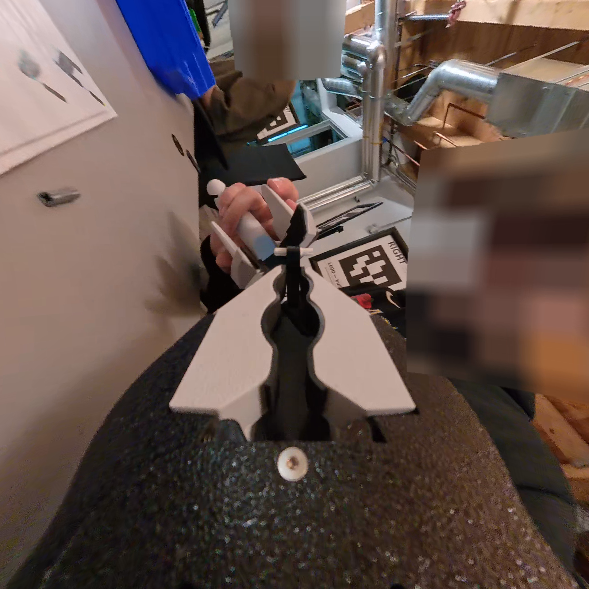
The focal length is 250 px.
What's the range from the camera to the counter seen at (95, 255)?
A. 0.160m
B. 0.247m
A

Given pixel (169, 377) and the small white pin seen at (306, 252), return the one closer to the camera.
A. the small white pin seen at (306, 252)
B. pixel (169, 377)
B

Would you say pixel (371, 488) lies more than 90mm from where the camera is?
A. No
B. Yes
A

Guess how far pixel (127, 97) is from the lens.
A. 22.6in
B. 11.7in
B

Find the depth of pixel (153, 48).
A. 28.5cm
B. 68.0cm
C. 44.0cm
C

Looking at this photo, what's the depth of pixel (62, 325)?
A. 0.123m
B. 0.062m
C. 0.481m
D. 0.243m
A

